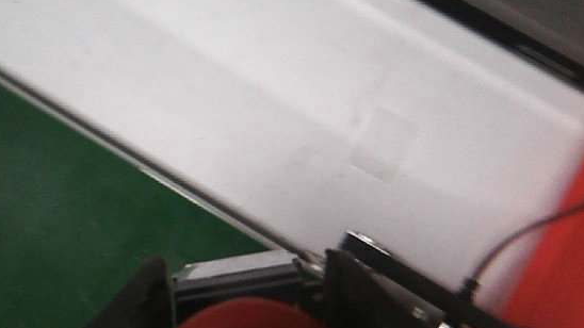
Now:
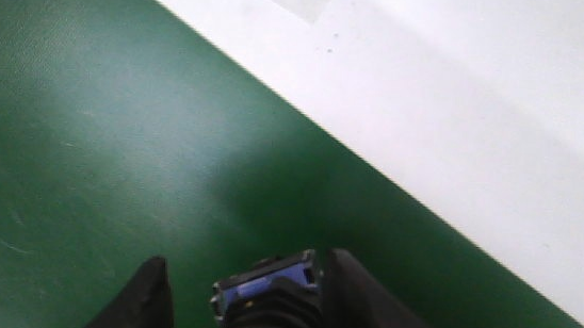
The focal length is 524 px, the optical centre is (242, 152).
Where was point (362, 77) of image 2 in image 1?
[36, 18]
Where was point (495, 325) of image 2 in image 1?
[68, 174]
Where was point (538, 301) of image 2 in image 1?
[99, 151]
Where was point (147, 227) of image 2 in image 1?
out of view
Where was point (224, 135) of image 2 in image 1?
out of view
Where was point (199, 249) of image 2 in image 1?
out of view
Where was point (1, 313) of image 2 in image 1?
out of view
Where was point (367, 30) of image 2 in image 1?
out of view
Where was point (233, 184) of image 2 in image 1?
out of view
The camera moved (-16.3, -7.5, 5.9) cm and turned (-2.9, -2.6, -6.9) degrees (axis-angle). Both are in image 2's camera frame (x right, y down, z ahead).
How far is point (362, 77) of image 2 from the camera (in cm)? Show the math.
In image 1: (36, 18)
Lens distortion: small
With the camera's turn undone = (36, 18) rotated by (2.9, 2.6, 6.9) degrees = (79, -31)
Disparity in x = 79 − 362 = -283 px
Pixels from centre = 79 − 242 = -163 px
Depth = (focal length × move right − pixels from centre × move ahead) ÷ disparity = (524 × (-16.3) − (-163) × 5.9) ÷ (-283) = (-8541.2 − (-961.7)) ÷ (-283) = -7579.5 ÷ (-283) = 26.8 cm
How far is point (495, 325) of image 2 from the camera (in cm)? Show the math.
In image 1: (68, 174)
Lens distortion: small
With the camera's turn undone = (68, 174) rotated by (2.9, 2.6, 6.9) degrees = (94, 128)
Disparity in x = 94 − 495 = -401 px
Pixels from centre = 94 − 242 = -148 px
Depth = (focal length × move right − pixels from centre × move ahead) ÷ disparity = (524 × (-16.3) − (-148) × 5.9) ÷ (-401) = (-8541.2 − (-873.2)) ÷ (-401) = -7668 ÷ (-401) = 19.1 cm
